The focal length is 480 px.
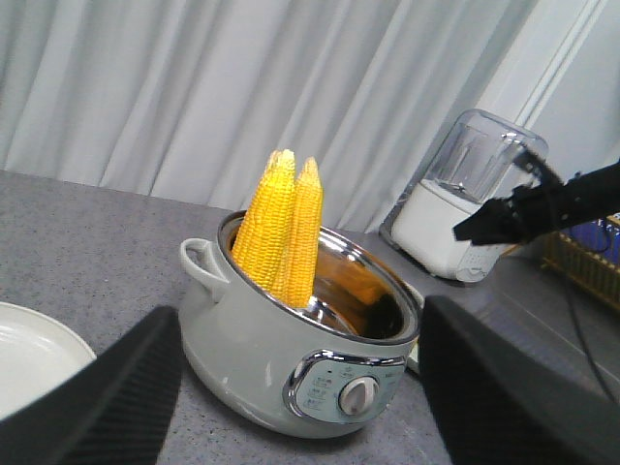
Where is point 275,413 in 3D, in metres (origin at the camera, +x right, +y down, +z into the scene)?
(-0.020, 0.177, 0.428)

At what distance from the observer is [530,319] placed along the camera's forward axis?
1088mm

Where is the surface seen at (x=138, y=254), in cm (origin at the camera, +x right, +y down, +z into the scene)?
(-21.5, 5.5, 64.9)

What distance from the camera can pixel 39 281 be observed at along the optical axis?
20.55 inches

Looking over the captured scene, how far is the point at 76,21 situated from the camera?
2.070 ft

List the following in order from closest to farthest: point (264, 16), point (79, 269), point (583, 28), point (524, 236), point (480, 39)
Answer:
point (79, 269) < point (524, 236) < point (264, 16) < point (480, 39) < point (583, 28)

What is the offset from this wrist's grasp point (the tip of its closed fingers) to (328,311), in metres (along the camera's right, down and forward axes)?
(0.039, 0.093, 0.480)

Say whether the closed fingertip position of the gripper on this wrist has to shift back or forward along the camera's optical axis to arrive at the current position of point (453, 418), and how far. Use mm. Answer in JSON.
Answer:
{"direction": "back", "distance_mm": 24}

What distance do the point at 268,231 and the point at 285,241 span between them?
0.03 meters

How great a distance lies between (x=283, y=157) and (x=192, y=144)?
1.255 ft

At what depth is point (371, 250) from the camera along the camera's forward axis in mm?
1050

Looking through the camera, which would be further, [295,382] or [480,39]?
[480,39]

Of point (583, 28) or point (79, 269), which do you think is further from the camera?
point (583, 28)

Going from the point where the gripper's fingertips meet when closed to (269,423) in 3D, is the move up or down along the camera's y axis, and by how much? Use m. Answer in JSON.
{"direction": "down", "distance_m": 0.159}

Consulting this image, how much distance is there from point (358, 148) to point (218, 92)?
356 millimetres

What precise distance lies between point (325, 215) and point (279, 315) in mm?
668

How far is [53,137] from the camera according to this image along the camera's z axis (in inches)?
27.82

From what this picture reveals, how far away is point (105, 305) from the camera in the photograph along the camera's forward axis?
1.735 feet

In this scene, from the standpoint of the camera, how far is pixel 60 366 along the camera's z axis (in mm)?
415

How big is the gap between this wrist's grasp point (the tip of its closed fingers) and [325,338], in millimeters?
298

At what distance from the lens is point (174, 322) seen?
0.347ft

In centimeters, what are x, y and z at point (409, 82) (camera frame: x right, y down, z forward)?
(22.3, -26.1, 96.3)

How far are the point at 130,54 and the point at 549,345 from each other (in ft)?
3.11

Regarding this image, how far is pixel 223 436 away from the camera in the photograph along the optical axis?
43.8 cm

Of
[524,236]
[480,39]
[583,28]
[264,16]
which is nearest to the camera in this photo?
[524,236]

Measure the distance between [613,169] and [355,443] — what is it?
1.408 feet

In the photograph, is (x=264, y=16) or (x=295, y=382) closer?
(x=295, y=382)
